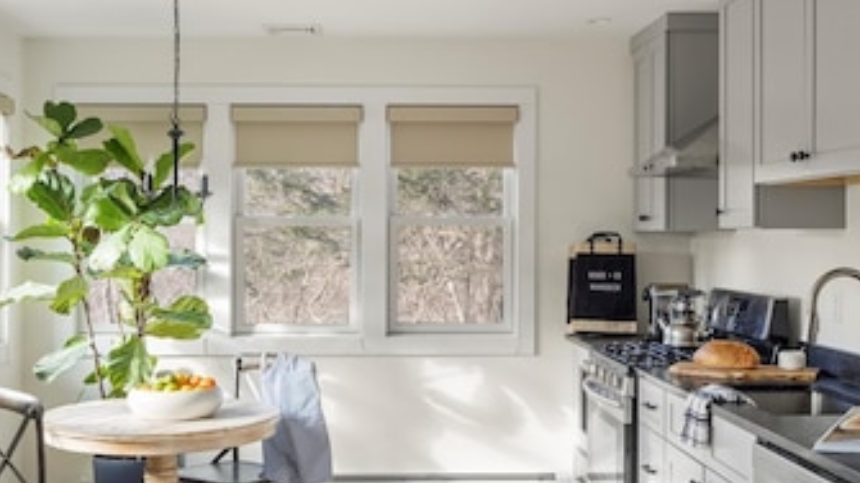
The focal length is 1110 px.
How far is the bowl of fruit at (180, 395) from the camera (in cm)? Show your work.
Edge pixels: (125, 396), (222, 396)
Physical size ≈ 34.7 cm
Size in pixels = 222 - 125 = 97 px
Depth = focal length * physical size / size in pixels = 1110 * 34.7 / 97 = 397.1 cm
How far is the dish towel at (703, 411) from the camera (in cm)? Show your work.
Edge pixels: (682, 438), (739, 390)
Physical size ≈ 24.0 cm
Size in pixels = sqrt((739 - 682)^2 + (438 - 390)^2) = 75 px
Depth = focal length * physical size / size in pixels = 1110 * 24.0 / 75 = 355.2 cm
